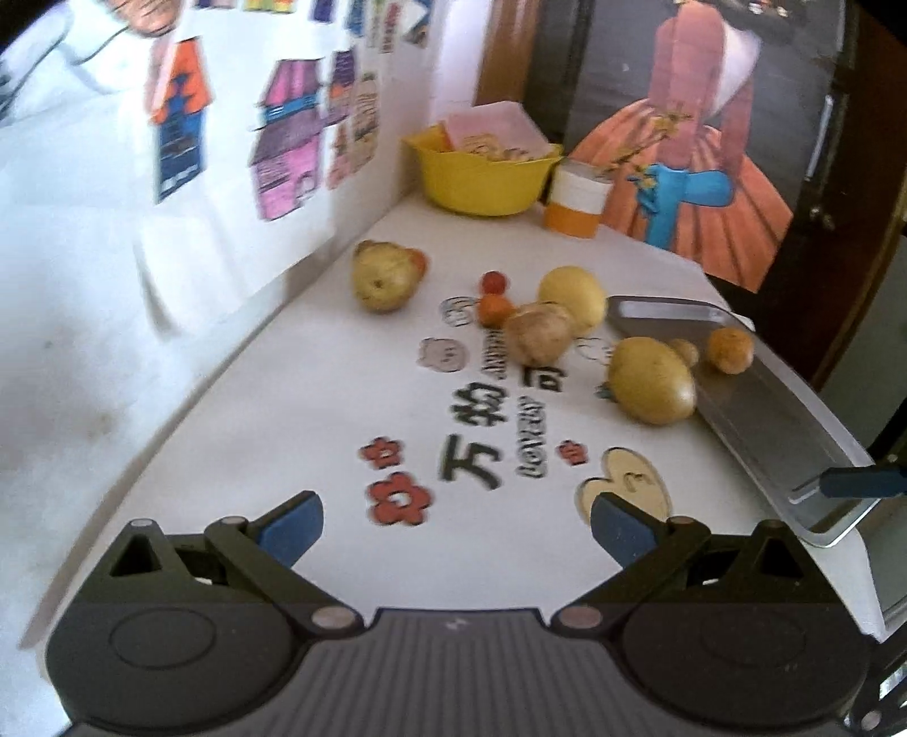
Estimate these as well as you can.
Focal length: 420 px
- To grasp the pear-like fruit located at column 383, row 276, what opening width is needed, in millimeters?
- 51 mm
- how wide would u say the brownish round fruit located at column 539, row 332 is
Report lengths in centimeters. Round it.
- 5 cm
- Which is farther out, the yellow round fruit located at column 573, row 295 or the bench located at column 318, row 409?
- The yellow round fruit
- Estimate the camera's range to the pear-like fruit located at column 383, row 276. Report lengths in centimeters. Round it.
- 29 cm
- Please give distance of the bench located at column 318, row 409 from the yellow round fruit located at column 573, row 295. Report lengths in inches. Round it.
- 8 in
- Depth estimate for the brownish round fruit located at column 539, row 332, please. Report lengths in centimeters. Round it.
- 27 cm
